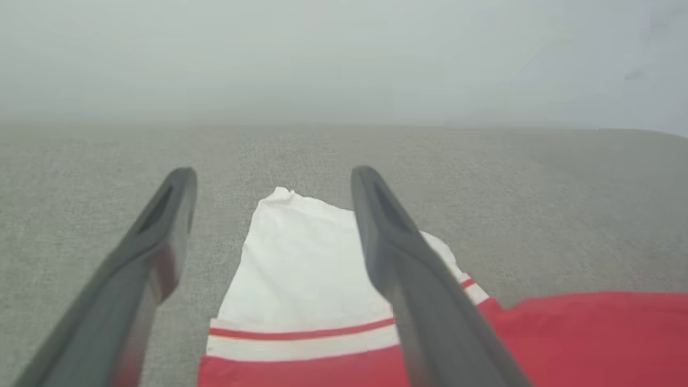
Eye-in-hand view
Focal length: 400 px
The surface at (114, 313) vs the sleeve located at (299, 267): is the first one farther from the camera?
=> No.
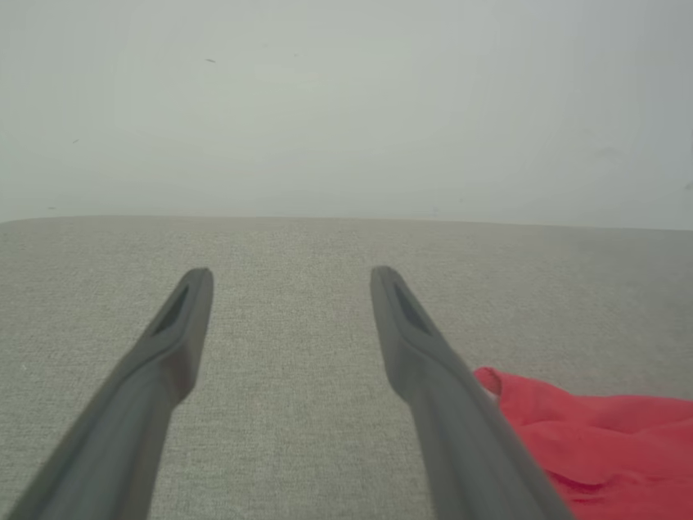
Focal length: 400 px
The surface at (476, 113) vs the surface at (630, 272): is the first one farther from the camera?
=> Yes.
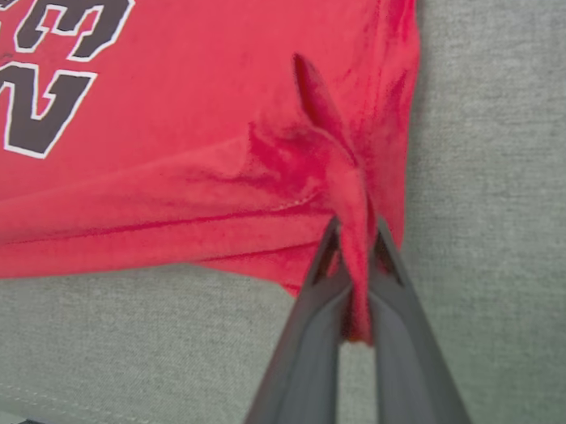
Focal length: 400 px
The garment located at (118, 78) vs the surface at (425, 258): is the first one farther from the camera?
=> Yes.
